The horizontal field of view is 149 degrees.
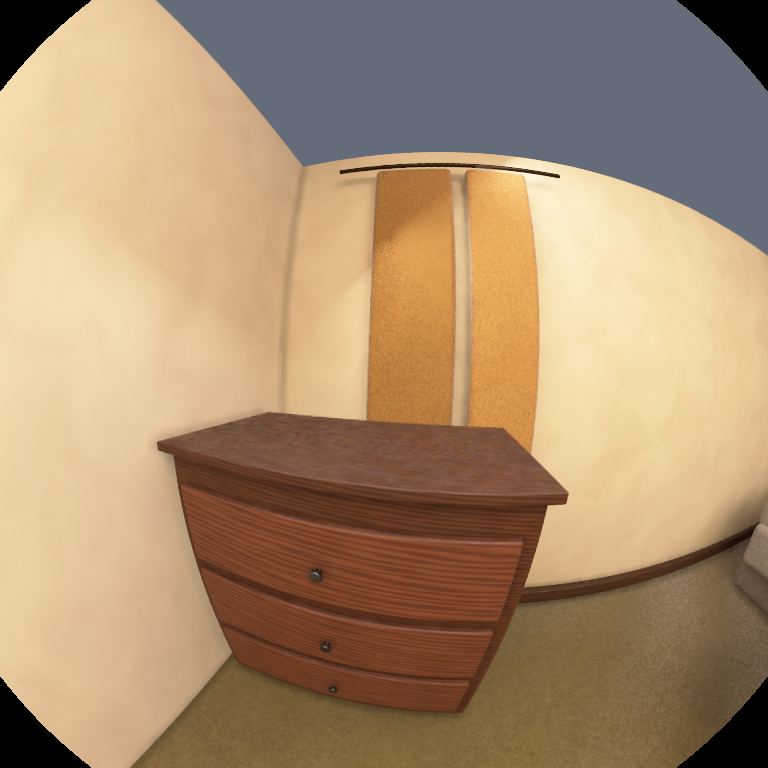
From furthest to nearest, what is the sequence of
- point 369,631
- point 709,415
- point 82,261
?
point 709,415
point 369,631
point 82,261

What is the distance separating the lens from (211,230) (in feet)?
2.821

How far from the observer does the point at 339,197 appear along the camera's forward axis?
55.29 inches

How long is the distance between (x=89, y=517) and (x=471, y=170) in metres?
2.043

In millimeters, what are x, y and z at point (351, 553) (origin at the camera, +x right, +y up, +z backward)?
(-76, -397, -599)

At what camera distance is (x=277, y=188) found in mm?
1228

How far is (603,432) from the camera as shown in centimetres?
121.6

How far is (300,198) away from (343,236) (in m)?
0.428

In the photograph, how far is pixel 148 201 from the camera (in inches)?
21.58

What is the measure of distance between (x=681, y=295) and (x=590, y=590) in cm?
192.9

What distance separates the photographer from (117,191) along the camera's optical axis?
0.428 metres

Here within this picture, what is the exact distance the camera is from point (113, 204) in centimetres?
43.2

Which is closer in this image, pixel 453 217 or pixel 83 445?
pixel 83 445

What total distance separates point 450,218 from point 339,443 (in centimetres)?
112.9

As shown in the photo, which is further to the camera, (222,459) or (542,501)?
(222,459)

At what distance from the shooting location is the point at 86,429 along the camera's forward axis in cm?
45.7

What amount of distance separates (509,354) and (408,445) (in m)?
0.667

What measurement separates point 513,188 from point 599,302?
2.406 ft

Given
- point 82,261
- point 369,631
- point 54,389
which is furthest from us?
point 369,631

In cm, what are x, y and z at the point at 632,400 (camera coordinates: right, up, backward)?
(134.6, -8.9, -117.1)

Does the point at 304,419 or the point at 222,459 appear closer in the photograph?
the point at 222,459

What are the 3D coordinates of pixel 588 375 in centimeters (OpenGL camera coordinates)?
(103.5, 4.3, -122.1)

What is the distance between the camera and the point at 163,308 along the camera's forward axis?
2.339ft
